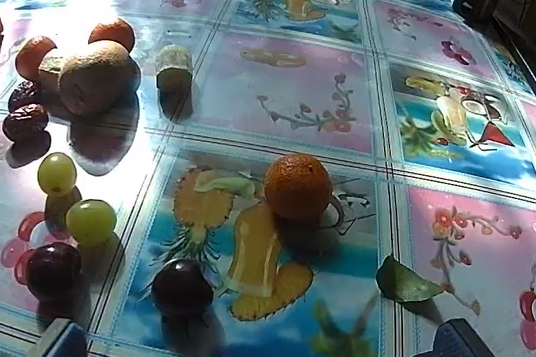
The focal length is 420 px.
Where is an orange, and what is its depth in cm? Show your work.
Location: (295, 184)
Endpoints: (294, 221), (301, 153)
Size in pixels = √((301 − 294)² + (221 − 153)²) = 68 px
Real size ≈ 3.6 cm
Depth = focal length × real size ÷ size in pixels = 420 × 3.6 ÷ 68 = 22.2 cm
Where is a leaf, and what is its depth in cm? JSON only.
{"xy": [398, 280], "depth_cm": 21.4}
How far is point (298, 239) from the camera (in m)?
0.227
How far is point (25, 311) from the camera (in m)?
0.180
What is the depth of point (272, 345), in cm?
18.7
